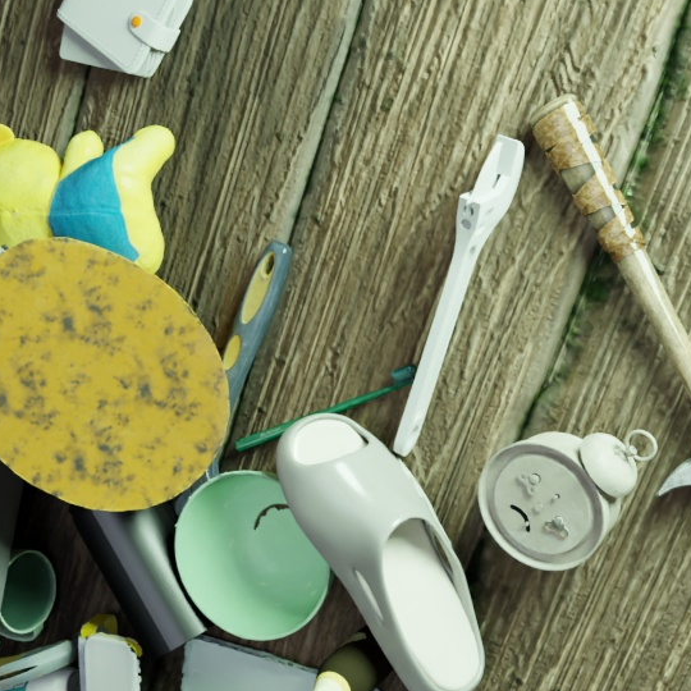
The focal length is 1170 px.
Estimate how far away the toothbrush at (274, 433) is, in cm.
102.9
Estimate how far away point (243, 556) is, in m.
1.00
